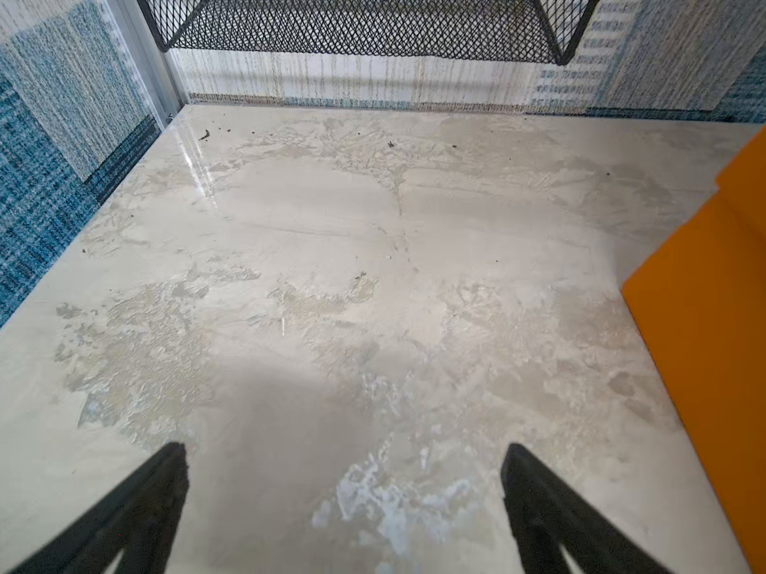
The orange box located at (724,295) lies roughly 17.8cm from the fingertips.
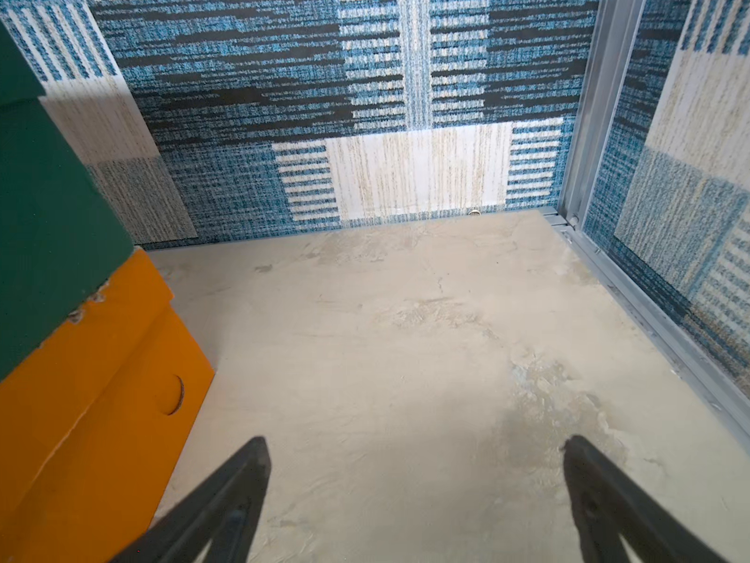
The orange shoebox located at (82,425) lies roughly 17.9cm from the fingertips.
